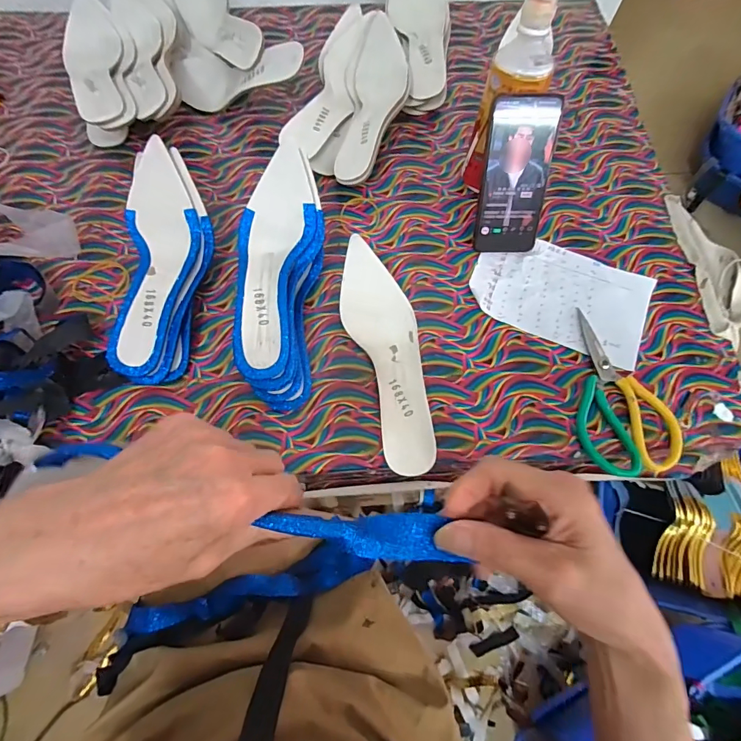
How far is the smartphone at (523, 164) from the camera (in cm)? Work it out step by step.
Edges: (529, 94), (505, 253)
Real span across the line of sight: about 18.2 cm
Span in the image = sqrt((529 - 505)^2 + (253 - 94)^2) = 161 px
Focal length: about 420 px
Distance from the camera = focal length * real span / span in the image = 420 * 18.2 / 161 = 47.5 cm
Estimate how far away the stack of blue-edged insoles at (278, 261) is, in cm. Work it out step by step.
Edges: (288, 143), (268, 405)
Real span across the line of sight: about 28.2 cm
Span in the image = sqrt((288 - 268)^2 + (405 - 143)^2) = 263 px
Distance from the camera = focal length * real span / span in the image = 420 * 28.2 / 263 = 45.0 cm
